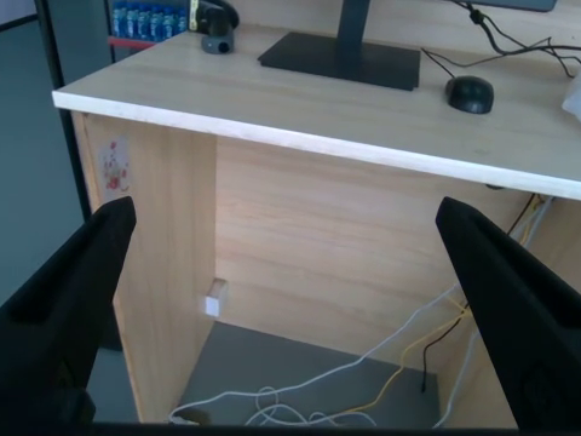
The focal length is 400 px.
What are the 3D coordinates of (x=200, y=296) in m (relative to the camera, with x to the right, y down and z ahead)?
(-0.241, 0.212, 1.049)

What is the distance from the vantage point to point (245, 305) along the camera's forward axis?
1.211 metres

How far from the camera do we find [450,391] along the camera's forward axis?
1.110m

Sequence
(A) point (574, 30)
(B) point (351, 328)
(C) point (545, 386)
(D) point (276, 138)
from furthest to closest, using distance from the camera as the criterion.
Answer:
(B) point (351, 328)
(A) point (574, 30)
(D) point (276, 138)
(C) point (545, 386)

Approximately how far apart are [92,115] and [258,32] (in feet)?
1.243

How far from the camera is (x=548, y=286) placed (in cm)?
9.5

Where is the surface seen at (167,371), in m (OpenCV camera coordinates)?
(-0.297, 0.373, 0.935)

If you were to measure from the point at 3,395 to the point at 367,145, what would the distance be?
355 millimetres

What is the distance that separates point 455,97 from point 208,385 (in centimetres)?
98.2

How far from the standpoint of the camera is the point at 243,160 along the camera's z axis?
2.994 ft

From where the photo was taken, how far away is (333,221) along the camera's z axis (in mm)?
975

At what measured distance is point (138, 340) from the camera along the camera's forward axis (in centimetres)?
73.8

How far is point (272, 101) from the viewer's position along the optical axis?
1.496 feet

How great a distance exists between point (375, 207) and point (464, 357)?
49.2cm

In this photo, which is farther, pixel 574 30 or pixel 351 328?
pixel 351 328

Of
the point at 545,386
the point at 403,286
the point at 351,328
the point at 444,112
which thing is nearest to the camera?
the point at 545,386

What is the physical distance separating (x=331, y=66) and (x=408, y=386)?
0.976 m

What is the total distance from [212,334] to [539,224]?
0.921 metres

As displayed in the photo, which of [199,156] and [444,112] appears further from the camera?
[199,156]

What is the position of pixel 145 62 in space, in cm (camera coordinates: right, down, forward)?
(-19.6, -21.1, 53.1)

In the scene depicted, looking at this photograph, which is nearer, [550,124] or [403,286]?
[550,124]

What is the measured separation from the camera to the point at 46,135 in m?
1.990

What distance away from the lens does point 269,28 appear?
0.742 m
